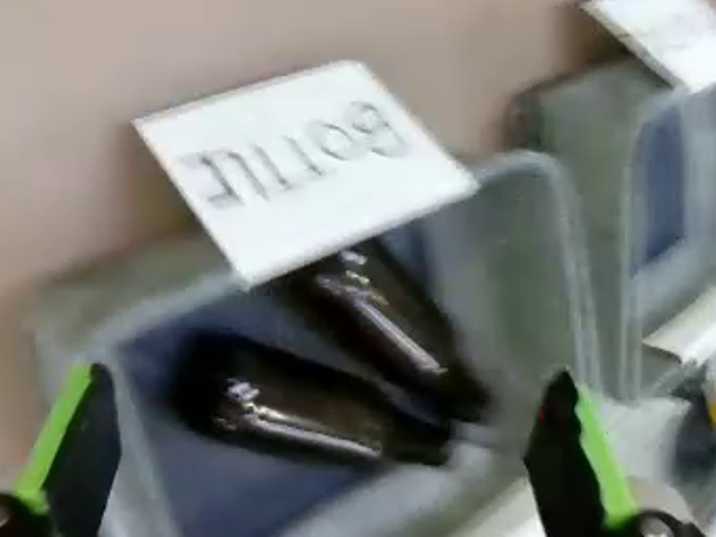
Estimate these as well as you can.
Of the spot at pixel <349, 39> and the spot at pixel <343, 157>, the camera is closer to the spot at pixel <343, 157>.
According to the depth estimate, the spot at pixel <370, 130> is 37.0 centimetres from the camera.
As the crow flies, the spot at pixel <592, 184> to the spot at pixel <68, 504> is 42.2 centimetres.
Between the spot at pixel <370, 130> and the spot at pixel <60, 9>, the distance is 15.9 centimetres.
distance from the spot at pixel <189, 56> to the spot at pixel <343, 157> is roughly 9.3 centimetres
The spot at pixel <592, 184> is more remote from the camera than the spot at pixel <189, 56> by 11.3 centimetres.
